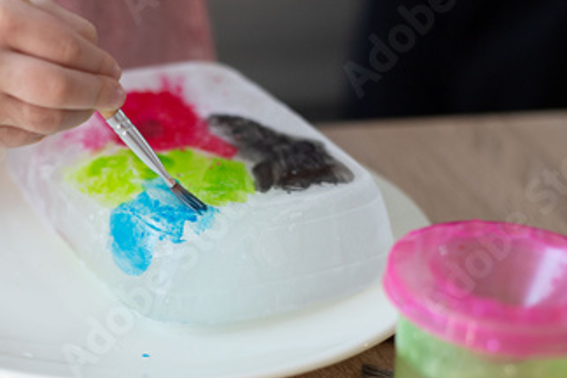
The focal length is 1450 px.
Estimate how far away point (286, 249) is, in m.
0.583
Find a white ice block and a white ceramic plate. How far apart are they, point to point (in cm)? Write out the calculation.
White ice block: at (216, 242), depth ≈ 57.2 cm
White ceramic plate: at (30, 289), depth ≈ 60.3 cm
Offset across the image ≈ 7.9 cm
Depth offset = 60.3 - 57.2 = 3.1 cm
Distance = √(offset across the image² + depth offset²) = √(7.9² + 3.1²) = 8.5 cm
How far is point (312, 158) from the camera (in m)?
0.616
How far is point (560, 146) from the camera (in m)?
0.776
